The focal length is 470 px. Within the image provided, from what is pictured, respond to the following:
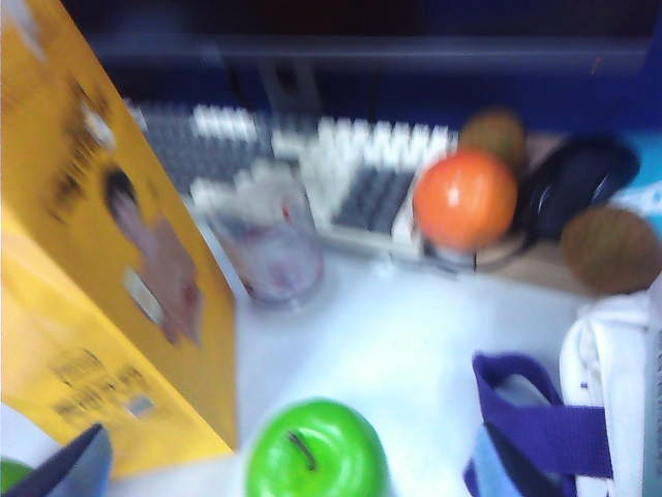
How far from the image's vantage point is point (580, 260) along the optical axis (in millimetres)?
301

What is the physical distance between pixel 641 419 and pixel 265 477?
189mm

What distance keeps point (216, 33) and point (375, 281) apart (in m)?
0.238

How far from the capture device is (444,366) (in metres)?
0.344

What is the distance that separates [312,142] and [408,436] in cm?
29.4

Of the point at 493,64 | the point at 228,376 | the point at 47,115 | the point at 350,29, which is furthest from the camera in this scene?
the point at 228,376

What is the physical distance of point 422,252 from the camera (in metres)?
0.393

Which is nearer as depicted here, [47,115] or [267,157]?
[47,115]

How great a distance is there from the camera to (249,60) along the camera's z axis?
378 millimetres

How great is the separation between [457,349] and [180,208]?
0.228 meters

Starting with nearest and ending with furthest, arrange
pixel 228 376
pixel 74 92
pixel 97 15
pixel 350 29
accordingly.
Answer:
pixel 74 92, pixel 350 29, pixel 228 376, pixel 97 15

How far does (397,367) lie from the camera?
1.148ft

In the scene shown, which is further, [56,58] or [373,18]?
[373,18]

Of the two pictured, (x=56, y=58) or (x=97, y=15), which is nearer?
(x=56, y=58)

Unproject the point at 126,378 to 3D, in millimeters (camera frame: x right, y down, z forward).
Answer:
(-111, 70, 251)

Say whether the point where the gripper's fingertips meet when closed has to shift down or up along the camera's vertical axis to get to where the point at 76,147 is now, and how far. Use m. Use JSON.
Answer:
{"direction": "up", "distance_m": 0.084}

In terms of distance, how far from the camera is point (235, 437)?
331 mm

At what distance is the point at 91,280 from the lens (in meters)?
0.213

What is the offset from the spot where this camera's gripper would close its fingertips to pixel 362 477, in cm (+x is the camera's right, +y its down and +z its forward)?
(2.2, 8.0, 14.5)

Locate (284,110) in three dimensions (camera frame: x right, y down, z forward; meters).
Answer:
(-0.058, -0.153, 0.527)

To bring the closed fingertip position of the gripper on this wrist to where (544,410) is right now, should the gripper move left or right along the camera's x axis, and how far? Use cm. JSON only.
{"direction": "right", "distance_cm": 11.8}

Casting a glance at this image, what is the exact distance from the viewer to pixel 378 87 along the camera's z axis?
0.487m

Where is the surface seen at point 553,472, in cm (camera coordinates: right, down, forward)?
(10.7, 11.1, 23.2)

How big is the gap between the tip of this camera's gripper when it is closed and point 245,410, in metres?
0.271

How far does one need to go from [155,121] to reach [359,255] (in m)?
0.321

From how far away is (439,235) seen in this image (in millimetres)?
359

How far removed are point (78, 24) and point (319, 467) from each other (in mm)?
424
